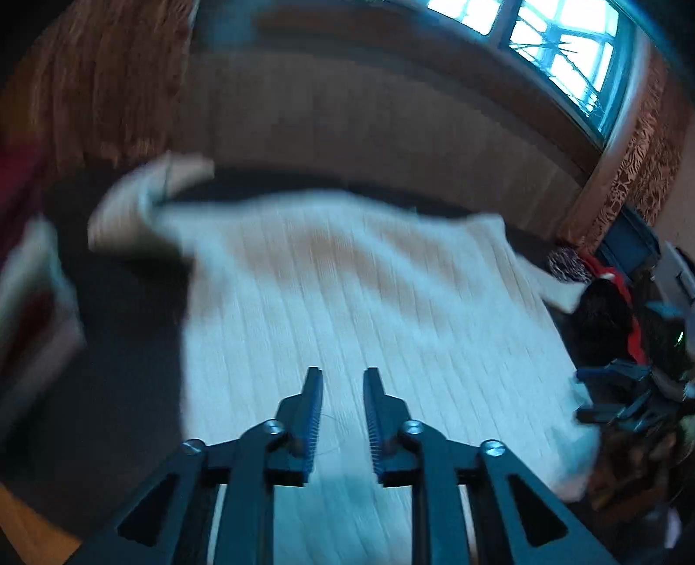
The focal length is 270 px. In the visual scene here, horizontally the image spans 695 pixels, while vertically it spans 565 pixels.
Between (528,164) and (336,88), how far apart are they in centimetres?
63.3

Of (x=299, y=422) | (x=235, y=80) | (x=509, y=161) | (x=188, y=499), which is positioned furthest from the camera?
(x=509, y=161)

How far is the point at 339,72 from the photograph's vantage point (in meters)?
0.51

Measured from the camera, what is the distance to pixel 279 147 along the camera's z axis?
2.092 feet

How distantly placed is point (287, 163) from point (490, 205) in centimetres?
65.8

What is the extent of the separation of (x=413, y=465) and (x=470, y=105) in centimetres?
80.5

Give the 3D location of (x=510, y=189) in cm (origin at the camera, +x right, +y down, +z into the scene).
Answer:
(54.6, -31.7, 74.3)

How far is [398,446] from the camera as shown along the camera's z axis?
6.7cm

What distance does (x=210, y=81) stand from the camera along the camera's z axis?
47.1cm

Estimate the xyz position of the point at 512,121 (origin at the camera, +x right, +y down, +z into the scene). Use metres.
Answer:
(0.488, -0.481, 0.579)

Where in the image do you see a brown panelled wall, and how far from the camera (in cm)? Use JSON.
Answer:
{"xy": [369, 121], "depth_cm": 60.7}

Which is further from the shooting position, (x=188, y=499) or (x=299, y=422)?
(x=299, y=422)

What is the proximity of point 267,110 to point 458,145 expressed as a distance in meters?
0.53

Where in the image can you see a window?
(561, 46)

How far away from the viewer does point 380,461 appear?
6.3 cm

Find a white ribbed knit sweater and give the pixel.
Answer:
(348, 295)

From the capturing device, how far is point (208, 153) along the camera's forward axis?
613mm

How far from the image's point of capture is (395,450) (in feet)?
0.22

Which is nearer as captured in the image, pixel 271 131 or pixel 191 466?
pixel 191 466

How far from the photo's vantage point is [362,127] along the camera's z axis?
618mm
